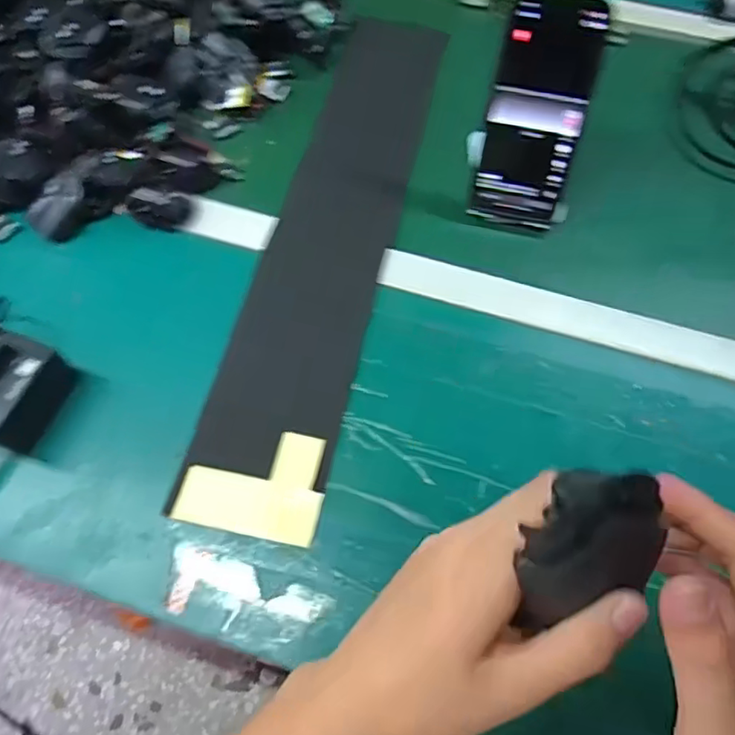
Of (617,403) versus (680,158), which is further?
(680,158)

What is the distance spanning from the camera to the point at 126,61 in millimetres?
598

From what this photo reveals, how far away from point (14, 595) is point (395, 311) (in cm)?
98.2

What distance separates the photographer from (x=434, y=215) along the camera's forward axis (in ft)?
1.959

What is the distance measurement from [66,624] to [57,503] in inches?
30.35

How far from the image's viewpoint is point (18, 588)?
3.549 feet

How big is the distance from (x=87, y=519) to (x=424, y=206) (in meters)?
0.409

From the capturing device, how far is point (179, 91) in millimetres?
607

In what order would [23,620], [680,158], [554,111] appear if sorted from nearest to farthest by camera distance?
[554,111], [680,158], [23,620]

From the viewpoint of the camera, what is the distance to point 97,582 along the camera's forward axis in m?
0.409

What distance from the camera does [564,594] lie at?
0.641ft

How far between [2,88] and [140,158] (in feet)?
0.482

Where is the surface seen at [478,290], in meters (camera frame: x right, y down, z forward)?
(0.098, -0.068, 0.523)

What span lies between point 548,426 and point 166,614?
0.302 m

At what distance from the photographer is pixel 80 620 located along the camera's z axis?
105.7 cm

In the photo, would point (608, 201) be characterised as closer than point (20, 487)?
No

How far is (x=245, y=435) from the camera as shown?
616mm

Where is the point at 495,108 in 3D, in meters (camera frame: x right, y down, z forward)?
(0.109, -0.219, 0.503)

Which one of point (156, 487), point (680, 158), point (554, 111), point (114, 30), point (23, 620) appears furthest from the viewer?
point (23, 620)

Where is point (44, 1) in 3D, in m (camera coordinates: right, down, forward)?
(-0.331, -0.376, 0.628)

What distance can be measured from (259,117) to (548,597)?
1.827 feet

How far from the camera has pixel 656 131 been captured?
56.0cm

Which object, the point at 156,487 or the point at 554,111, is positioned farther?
the point at 554,111
